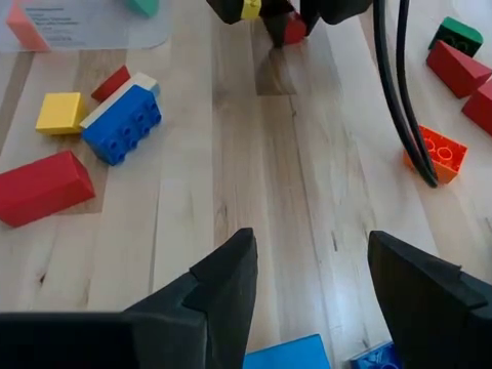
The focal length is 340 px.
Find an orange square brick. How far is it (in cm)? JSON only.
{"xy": [447, 152], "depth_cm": 28.9}
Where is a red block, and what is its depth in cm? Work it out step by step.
Position in the image: (39, 189)
Edges: (27, 164), (46, 216)
Size in the image = √((46 - 27)² + (216 - 164)²) = 55 px
Real size ≈ 4.1 cm
Depth = focal length · real size / size in the image = 340 · 4.1 / 55 = 25.3 cm
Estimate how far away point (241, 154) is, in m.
0.298
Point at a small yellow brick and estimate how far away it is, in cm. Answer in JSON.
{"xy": [65, 112], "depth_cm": 28.1}
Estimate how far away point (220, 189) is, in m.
0.280
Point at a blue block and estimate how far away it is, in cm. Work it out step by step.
Position in the image: (112, 136)
Edges: (96, 152), (154, 99)
Size in the image = √((154 - 96)² + (152 - 99)²) = 79 px
Real size ≈ 6.5 cm
Depth = focal length · real size / size in the image = 340 · 6.5 / 79 = 28.0 cm
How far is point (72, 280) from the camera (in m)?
0.237
